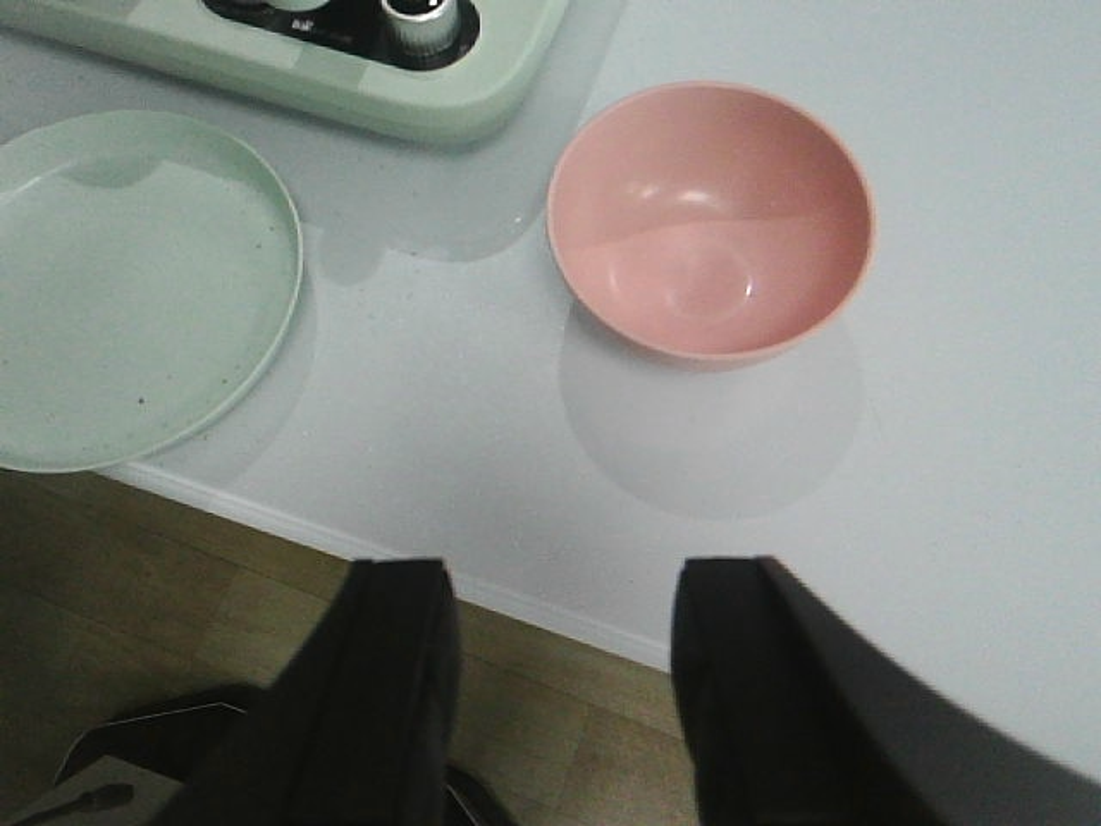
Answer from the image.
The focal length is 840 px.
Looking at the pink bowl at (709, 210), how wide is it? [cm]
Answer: about 13.1cm
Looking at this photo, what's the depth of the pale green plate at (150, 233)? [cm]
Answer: about 41.1cm
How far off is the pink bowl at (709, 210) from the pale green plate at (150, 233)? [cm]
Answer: about 26.8cm
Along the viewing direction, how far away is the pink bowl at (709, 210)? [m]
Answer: about 0.403m
